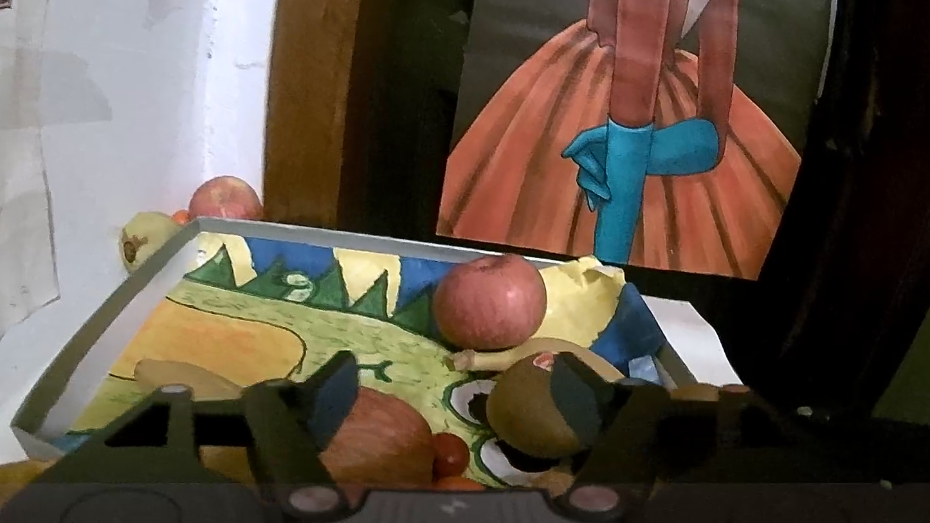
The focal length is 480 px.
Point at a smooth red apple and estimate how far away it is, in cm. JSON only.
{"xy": [491, 302], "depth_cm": 28.1}
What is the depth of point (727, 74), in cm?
60.5
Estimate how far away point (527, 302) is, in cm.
28.6
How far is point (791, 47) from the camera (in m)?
0.582
